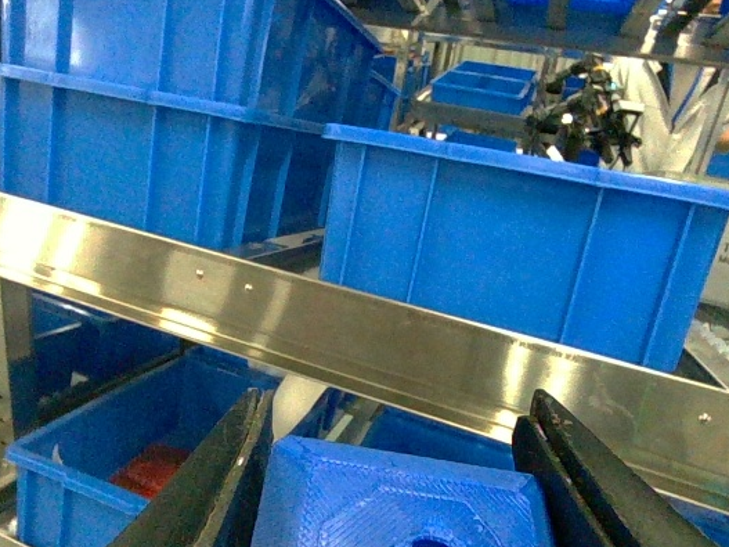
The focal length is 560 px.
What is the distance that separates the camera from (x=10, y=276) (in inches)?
25.91

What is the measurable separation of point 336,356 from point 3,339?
2.276 ft

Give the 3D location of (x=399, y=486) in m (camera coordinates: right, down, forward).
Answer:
(0.005, 0.029, 0.075)

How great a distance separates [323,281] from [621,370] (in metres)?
0.276

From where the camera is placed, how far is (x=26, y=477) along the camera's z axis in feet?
2.694

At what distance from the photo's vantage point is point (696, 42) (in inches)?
45.79

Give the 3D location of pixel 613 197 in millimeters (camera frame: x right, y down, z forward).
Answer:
(205, -63, 462)

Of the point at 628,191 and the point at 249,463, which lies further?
the point at 628,191

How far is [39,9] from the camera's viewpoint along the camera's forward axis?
24.39 inches

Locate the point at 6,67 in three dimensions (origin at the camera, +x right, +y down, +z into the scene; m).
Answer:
(-0.413, -0.238, 0.628)

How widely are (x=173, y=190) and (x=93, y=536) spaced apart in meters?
0.553

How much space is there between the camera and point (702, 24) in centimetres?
114.5

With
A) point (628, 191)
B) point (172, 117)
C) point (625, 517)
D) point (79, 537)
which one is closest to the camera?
point (625, 517)

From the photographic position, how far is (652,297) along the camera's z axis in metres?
0.472

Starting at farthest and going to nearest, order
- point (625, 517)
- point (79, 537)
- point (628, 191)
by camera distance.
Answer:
1. point (79, 537)
2. point (628, 191)
3. point (625, 517)

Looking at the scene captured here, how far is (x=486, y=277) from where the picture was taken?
0.509 m

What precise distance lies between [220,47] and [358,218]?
0.235 m

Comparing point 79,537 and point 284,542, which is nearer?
point 284,542

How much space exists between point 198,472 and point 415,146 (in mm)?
437

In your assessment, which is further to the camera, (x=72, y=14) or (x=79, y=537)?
(x=79, y=537)

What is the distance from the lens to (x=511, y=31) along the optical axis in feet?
4.208

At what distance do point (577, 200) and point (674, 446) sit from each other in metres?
0.225

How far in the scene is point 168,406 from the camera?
123.7 cm
